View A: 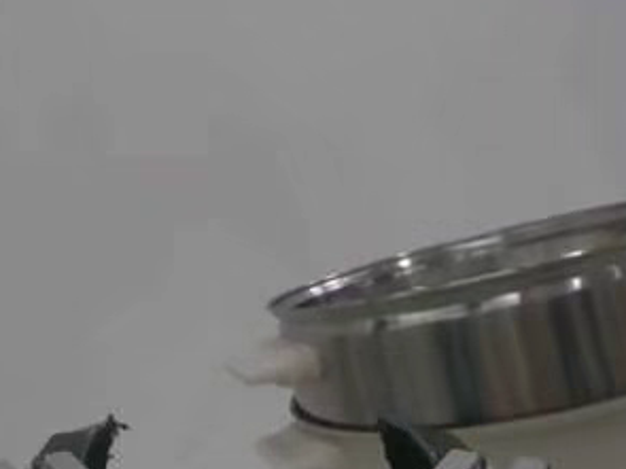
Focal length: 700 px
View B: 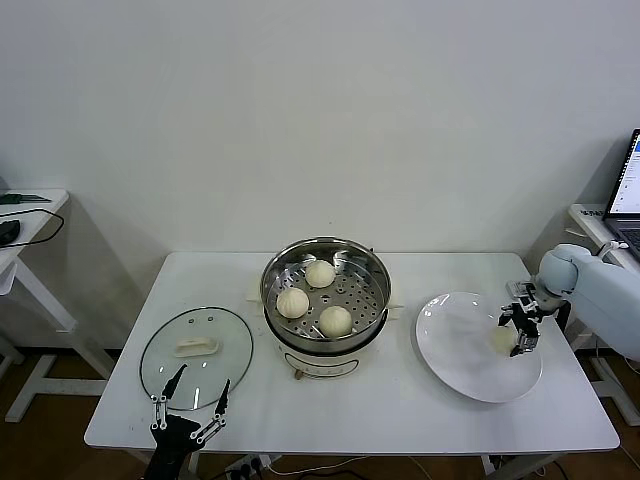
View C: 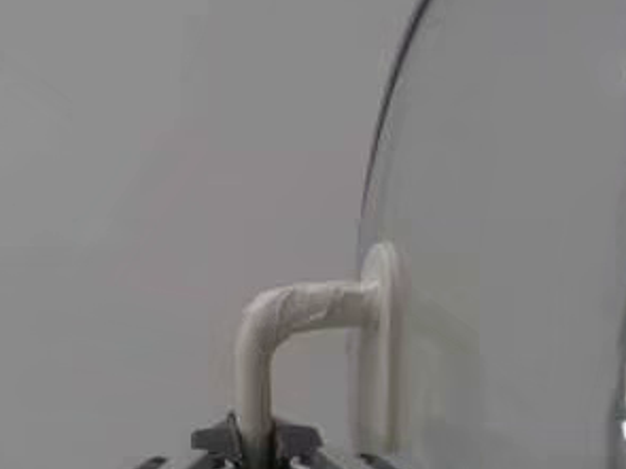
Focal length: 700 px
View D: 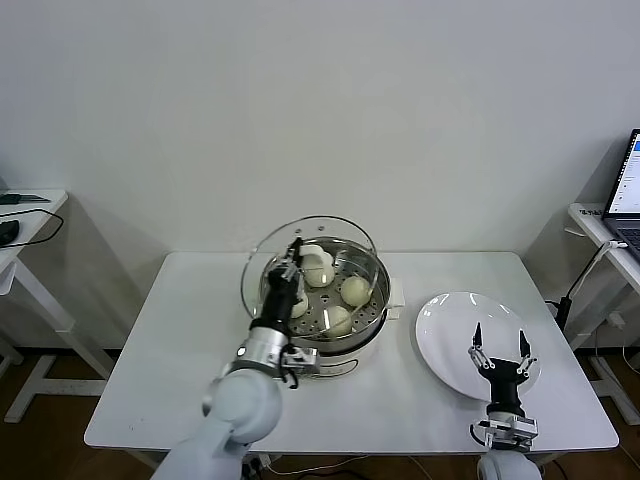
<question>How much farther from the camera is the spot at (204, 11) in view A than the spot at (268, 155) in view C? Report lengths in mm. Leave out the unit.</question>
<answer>162</answer>
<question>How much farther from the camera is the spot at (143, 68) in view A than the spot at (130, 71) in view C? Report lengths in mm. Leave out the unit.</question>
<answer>121</answer>
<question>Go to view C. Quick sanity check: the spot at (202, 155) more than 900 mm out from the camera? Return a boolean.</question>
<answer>False</answer>
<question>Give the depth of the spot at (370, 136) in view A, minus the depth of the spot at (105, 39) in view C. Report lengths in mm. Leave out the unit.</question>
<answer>208</answer>
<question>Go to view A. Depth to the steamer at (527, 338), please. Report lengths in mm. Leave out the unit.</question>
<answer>331</answer>
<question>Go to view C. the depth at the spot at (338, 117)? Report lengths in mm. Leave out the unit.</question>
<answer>597</answer>
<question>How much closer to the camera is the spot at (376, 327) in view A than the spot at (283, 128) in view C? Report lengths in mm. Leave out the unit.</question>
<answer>238</answer>
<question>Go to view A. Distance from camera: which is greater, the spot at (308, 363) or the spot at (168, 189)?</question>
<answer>spot at (168, 189)</answer>
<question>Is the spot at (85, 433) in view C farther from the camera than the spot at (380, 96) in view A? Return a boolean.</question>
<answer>False</answer>
